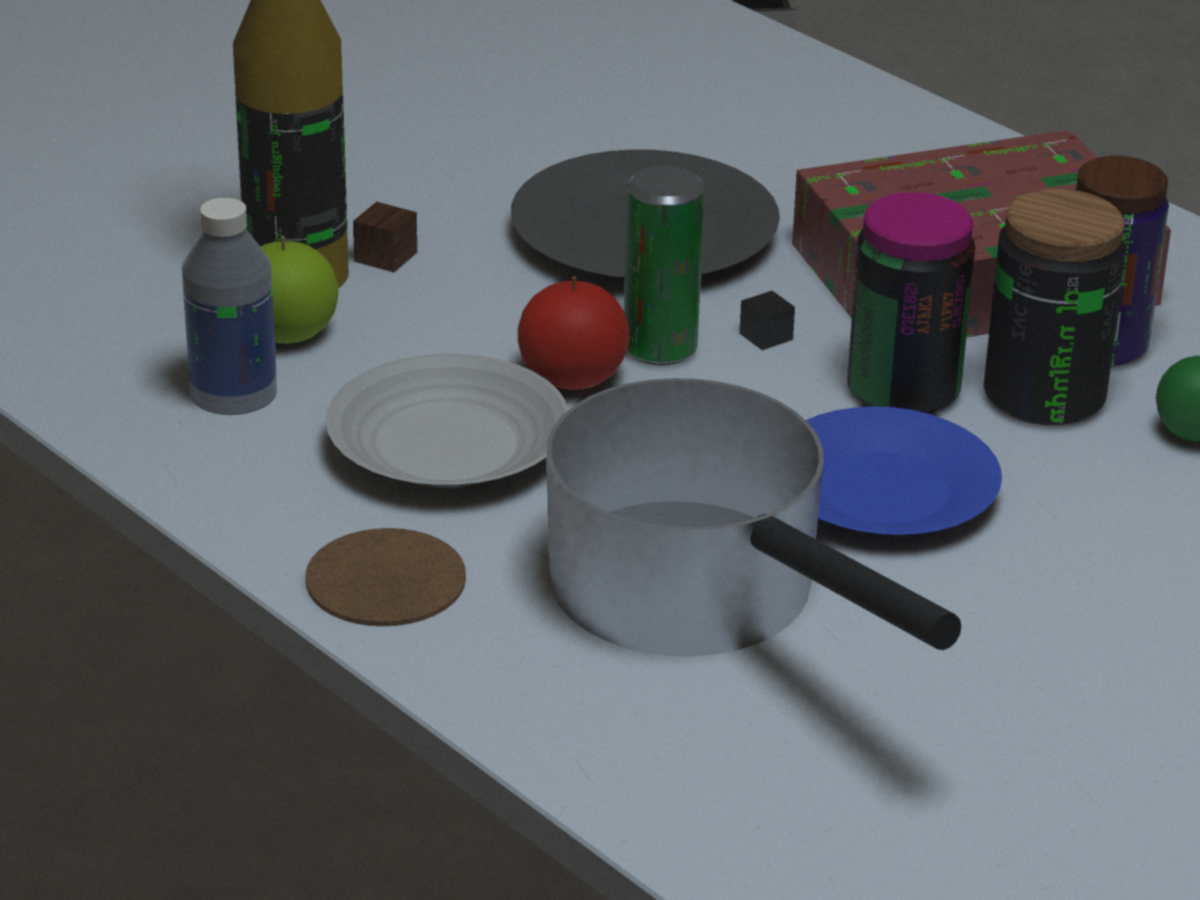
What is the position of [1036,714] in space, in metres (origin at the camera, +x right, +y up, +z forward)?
(0.259, -0.157, 1.761)

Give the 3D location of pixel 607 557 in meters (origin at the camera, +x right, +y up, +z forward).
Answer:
(0.004, -0.064, 1.777)

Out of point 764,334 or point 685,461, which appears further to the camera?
point 764,334

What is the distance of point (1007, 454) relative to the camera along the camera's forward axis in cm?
199.7

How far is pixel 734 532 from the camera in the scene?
1.75m

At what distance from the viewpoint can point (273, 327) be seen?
6.607ft

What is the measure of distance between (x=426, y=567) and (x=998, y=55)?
2658 mm

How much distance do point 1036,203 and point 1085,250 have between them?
60 millimetres

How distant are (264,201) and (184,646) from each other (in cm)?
109.4

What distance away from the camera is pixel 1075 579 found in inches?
73.89

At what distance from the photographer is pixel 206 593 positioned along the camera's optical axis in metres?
1.89

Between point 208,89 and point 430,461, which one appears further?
point 208,89

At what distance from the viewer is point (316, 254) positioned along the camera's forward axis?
6.828 feet

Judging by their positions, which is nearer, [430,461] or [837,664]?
[837,664]

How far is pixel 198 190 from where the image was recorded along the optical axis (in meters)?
2.29

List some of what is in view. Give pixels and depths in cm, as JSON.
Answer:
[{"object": "jar", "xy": [1055, 306], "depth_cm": 197.0}, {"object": "pot", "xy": [700, 481], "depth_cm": 192.5}]

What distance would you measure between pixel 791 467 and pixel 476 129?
2.016ft

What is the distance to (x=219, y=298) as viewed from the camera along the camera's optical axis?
6.462ft
